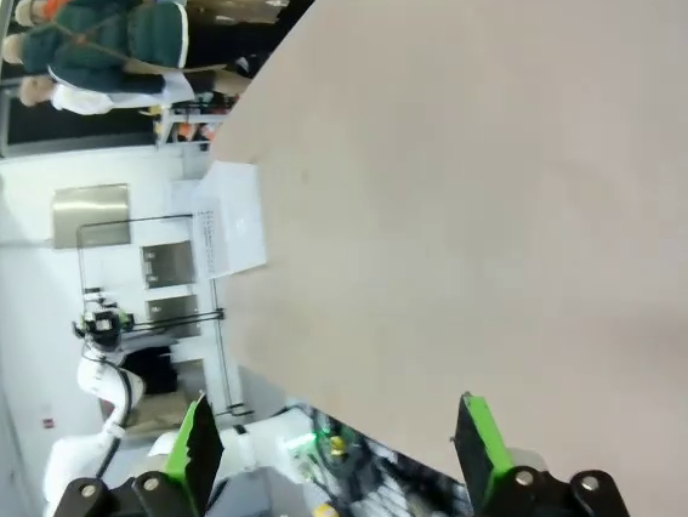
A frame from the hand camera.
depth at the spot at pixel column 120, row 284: 150.1 in.
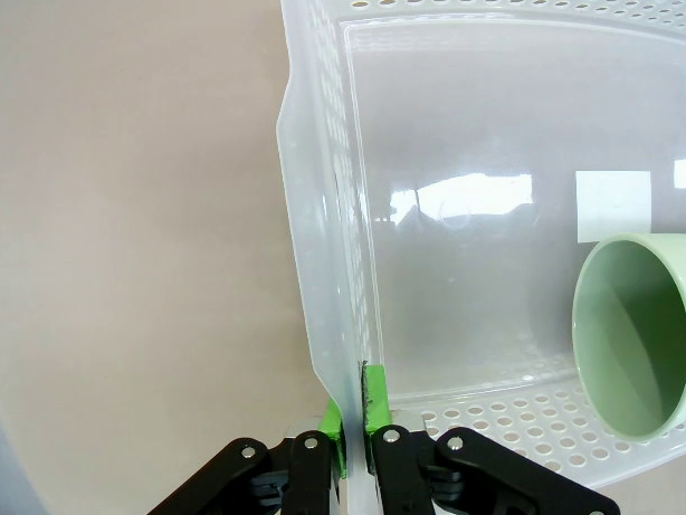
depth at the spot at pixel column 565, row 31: 6.4 in.
